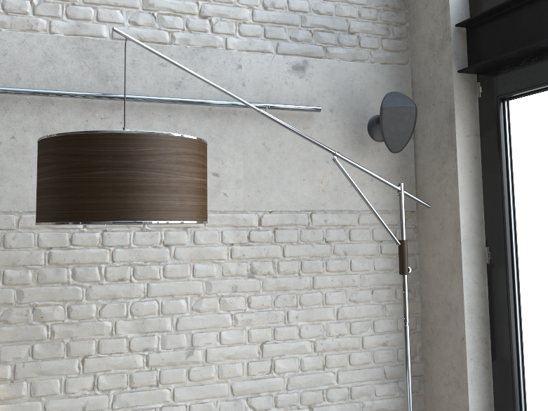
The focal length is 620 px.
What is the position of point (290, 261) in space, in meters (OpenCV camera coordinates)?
(0.08, 0.27, 3.06)

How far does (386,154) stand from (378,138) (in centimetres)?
10

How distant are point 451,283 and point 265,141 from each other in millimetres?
1139

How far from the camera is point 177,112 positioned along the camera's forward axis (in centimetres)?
286

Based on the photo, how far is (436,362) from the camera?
127 inches

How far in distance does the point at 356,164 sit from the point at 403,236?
422 mm

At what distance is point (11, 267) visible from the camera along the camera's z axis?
2572 millimetres

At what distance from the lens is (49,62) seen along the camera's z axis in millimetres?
2646

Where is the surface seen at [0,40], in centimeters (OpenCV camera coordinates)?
(-117, -71, 257)

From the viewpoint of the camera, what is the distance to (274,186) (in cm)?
304

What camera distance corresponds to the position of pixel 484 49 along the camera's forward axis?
299 centimetres

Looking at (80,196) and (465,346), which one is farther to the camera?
(465,346)

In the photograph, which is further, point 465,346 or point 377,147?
point 377,147

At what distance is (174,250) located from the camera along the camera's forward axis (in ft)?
9.32

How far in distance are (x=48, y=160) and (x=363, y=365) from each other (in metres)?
2.00

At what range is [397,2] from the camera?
11.0ft

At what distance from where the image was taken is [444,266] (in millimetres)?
3155

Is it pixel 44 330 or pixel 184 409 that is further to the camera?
pixel 184 409

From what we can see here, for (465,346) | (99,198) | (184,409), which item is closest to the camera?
(99,198)

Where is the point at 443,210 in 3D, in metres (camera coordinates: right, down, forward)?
(0.84, 0.02, 3.15)

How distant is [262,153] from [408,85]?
3.08ft

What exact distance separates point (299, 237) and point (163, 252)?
27.0 inches

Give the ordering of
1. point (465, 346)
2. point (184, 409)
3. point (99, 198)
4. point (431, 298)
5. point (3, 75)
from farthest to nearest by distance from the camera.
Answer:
point (431, 298) → point (465, 346) → point (184, 409) → point (3, 75) → point (99, 198)
